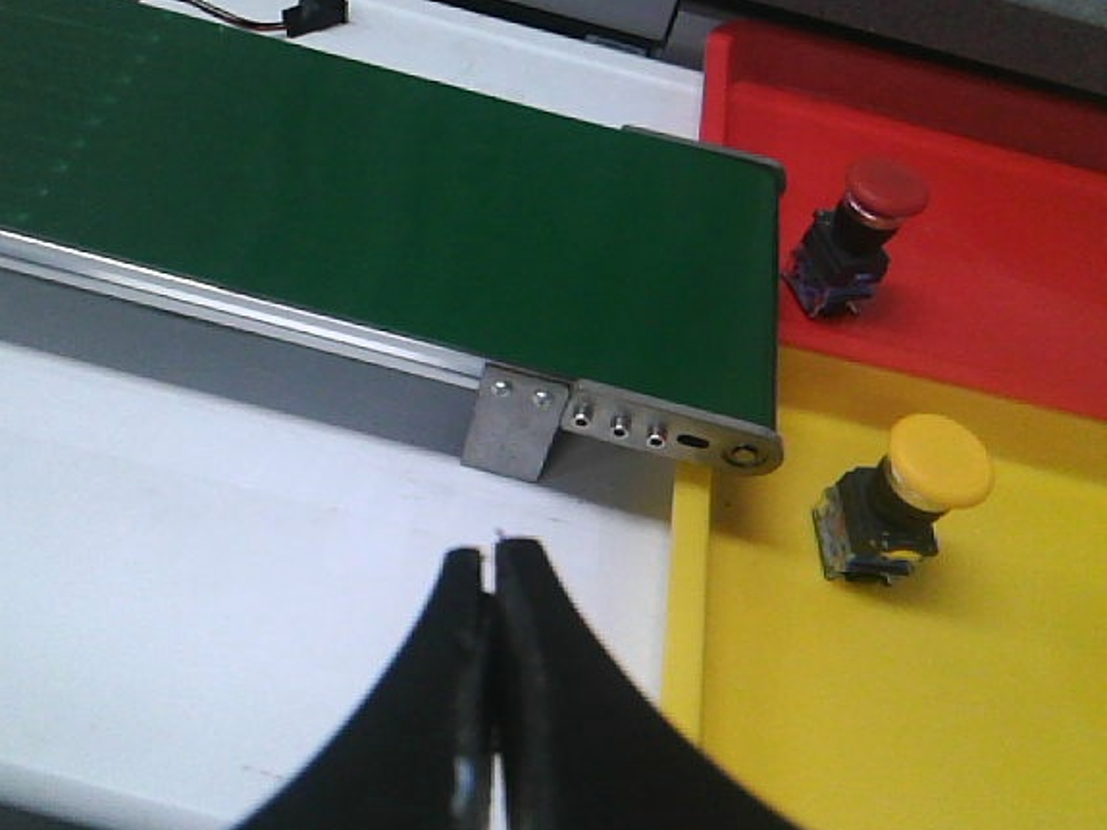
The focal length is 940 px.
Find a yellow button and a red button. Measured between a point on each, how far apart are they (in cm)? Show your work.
Yellow button: at (942, 463), depth ≈ 33.6 cm
Red button: at (886, 187), depth ≈ 42.3 cm
Difference in the image plane ≈ 11.4 cm
Depth difference = 42.3 - 33.6 = 8.7 cm
Distance = √(difference in the image plane² + depth difference²) = √(11.4² + 8.7²) = 14.3 cm
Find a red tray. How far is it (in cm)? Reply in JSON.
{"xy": [988, 303], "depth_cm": 49.7}
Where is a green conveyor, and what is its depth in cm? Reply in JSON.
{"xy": [74, 135], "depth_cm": 38.0}
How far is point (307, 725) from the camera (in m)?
0.326
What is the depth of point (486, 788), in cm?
7.4
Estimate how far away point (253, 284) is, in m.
0.350
